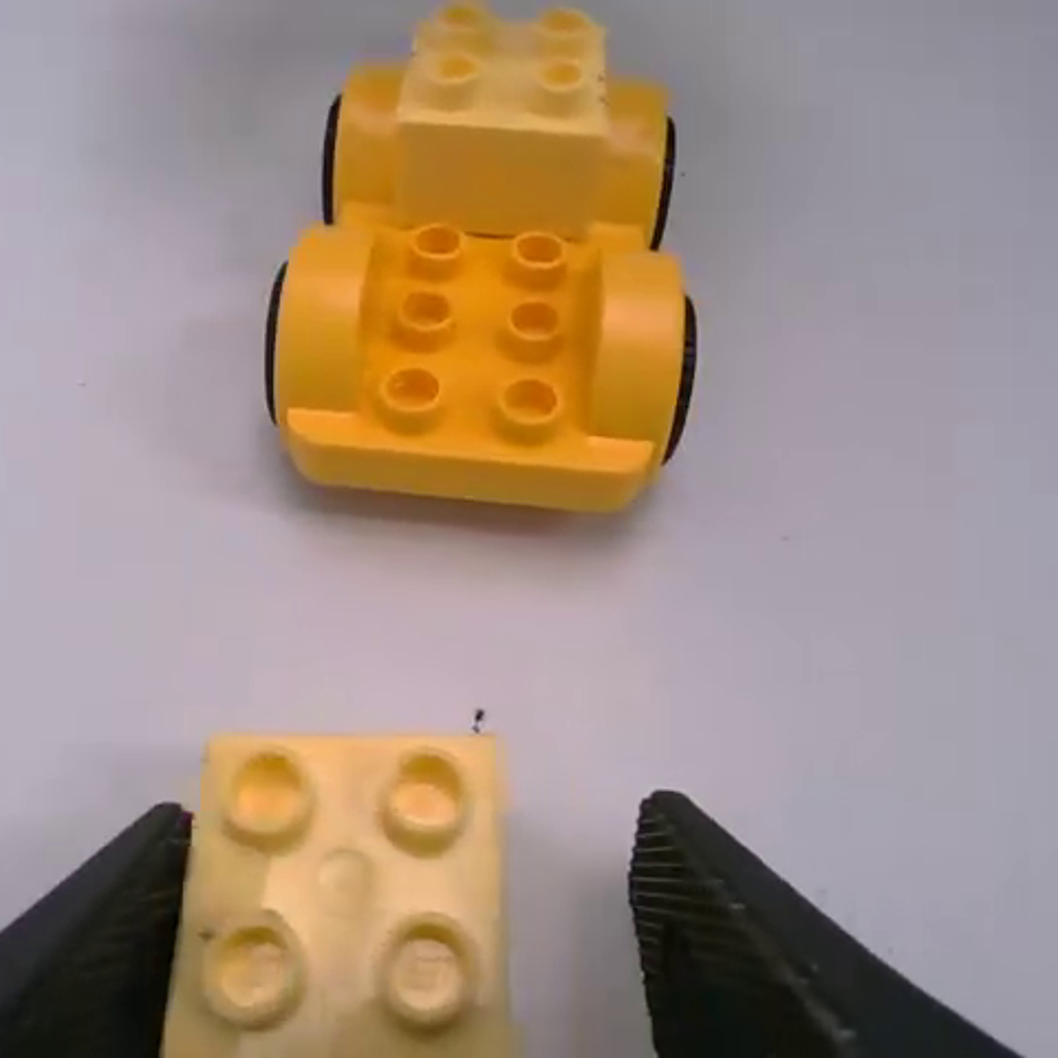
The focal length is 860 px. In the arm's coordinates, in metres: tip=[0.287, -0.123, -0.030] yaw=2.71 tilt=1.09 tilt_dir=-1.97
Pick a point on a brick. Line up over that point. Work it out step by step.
Brick: pixel (342, 904)
Going straight down, the gripper lands at: (417, 849)
Error right in the picture ≈ -0.007 m
Error up in the picture ≈ -0.008 m
Picture right, in the arm's axes = (cos(yaw), sin(yaw)) = (cos(2.71), sin(2.71)) = (-0.908, 0.418)
Picture up, in the arm's axes = (-sin(yaw), cos(yaw)) = (-0.418, -0.908)
Move = error right × picture right + error up × picture up = -0.007 × (-0.908, 0.418) + (-0.008) × (-0.418, -0.908) = (0.010, 0.004) m
New position = tip + move = (0.287, -0.123) + (0.010, 0.004) = (0.297, -0.119) m
Length of the move = √(0.010² + 0.004²) = 0.011 m
Lined up before the move (within 0.02 m)? 0.011 < 0.02, so yes
